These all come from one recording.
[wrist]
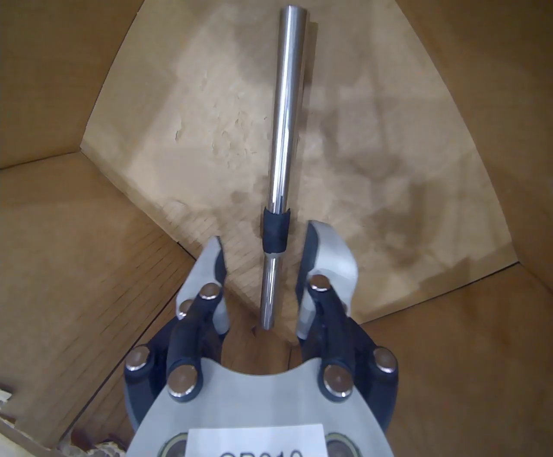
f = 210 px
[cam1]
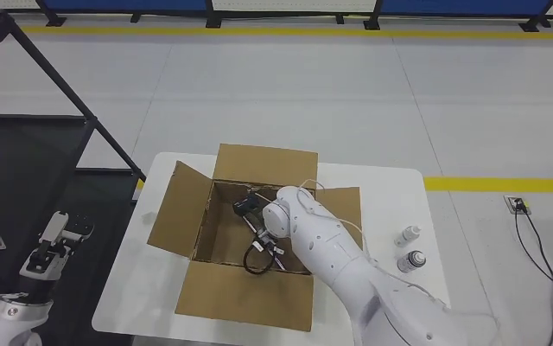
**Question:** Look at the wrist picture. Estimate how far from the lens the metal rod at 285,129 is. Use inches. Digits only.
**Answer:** 4.2

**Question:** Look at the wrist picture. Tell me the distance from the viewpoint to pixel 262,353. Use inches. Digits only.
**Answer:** 7.9

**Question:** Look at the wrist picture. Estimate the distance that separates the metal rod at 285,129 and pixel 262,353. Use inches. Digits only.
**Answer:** 7.8

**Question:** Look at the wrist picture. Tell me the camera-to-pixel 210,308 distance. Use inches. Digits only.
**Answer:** 3.1

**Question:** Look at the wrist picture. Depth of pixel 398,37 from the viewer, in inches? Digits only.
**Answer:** 3.8

